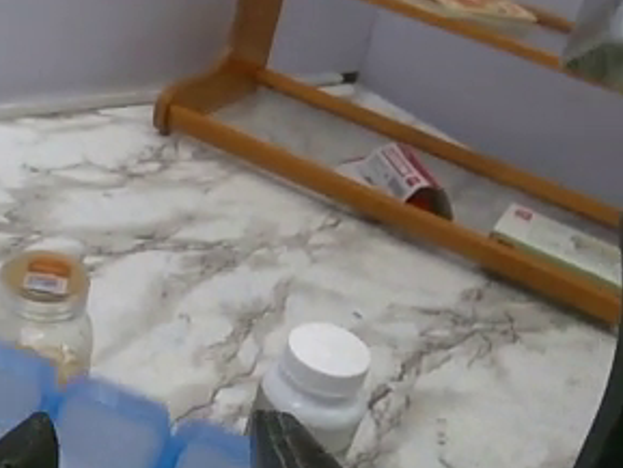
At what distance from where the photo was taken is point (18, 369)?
173mm

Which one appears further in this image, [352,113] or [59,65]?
[352,113]

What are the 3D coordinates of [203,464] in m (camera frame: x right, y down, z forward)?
(-0.023, 0.050, 0.179)

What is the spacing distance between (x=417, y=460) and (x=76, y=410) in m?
0.32

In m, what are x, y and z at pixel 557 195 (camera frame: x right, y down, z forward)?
(0.212, -0.032, 0.782)

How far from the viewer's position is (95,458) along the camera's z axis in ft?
0.57

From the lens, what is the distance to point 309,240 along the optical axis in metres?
0.65

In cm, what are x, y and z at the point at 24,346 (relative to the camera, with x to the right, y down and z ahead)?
(-12.3, 4.8, 35.0)

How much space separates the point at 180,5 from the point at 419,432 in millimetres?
497

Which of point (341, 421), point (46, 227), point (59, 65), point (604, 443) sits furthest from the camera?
point (59, 65)

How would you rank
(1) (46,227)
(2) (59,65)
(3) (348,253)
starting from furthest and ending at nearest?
(2) (59,65)
(3) (348,253)
(1) (46,227)

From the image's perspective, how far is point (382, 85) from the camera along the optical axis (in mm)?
1022

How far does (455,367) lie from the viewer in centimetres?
55.2

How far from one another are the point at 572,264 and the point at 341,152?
244mm

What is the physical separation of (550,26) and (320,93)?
0.708ft

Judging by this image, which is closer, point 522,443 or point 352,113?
point 522,443

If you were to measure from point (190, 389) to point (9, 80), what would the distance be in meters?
0.39

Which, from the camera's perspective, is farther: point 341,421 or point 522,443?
point 522,443

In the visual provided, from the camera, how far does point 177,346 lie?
1.615ft

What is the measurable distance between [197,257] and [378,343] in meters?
0.14

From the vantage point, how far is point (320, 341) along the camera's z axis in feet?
1.25

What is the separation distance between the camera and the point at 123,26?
0.78 meters

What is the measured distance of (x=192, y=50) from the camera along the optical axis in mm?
850
